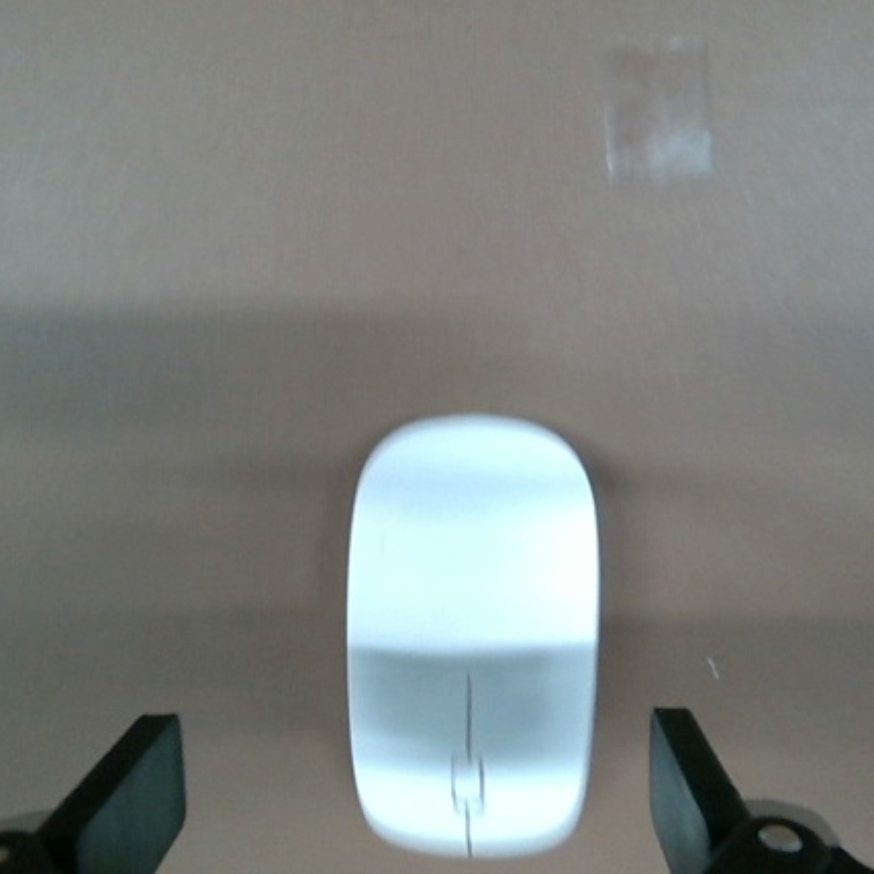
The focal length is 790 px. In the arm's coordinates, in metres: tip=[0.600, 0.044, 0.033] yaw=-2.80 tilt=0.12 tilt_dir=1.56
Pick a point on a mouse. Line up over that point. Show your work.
Mouse: pixel (474, 536)
Where the gripper would land: (432, 659)
Error right in the picture ≈ 0.011 m
Error up in the picture ≈ 0.031 m
Picture right, in the arm's axes = (cos(yaw), sin(yaw)) = (cos(-2.80), sin(-2.80)) = (-0.942, -0.335)
Picture up, in the arm's axes = (-sin(yaw), cos(yaw)) = (0.335, -0.942)
Move = error right × picture right + error up × picture up = 0.011 × (-0.942, -0.335) + 0.031 × (0.335, -0.942) = (0.000, -0.033) m
Goal = tip + move = (0.600, 0.044) + (0.000, -0.033) = (0.600, 0.011) m
Length of the move = √(0.000² + (-0.033)²) = 0.033 m
Lined up to begin with (within 0.02 m)? 0.033 ≥ 0.02, so no
